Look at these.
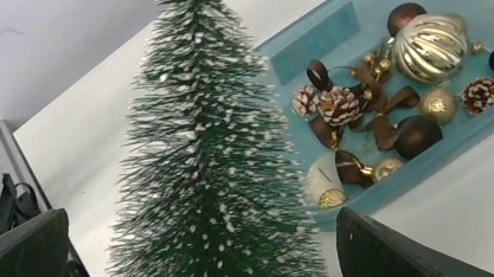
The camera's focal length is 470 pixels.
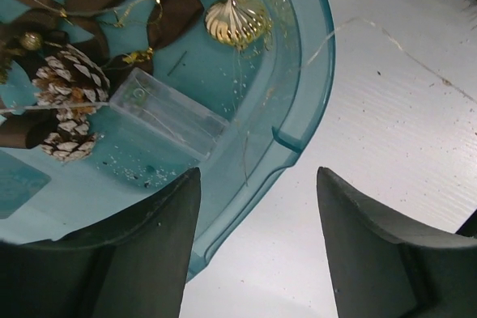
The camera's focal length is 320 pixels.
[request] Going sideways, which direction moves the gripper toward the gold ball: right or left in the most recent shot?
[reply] left
